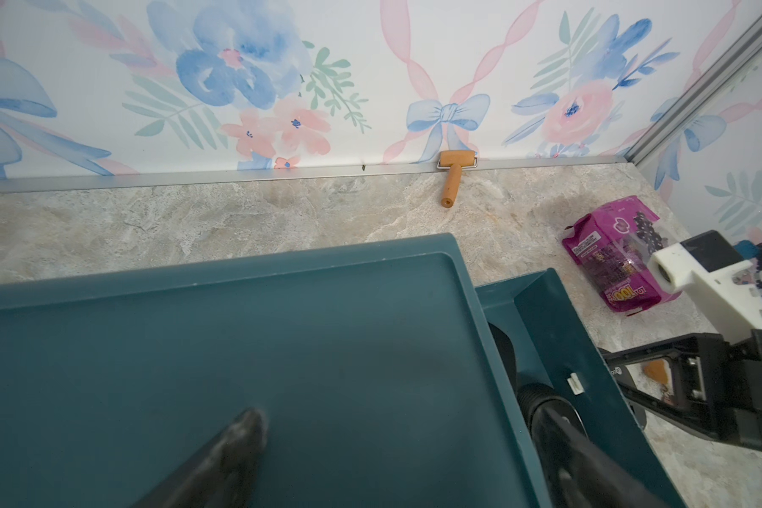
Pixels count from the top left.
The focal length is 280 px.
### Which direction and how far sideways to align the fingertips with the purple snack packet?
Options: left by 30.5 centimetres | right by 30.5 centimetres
right by 30.5 centimetres

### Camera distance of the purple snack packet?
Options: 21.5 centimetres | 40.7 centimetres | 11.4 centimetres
40.7 centimetres

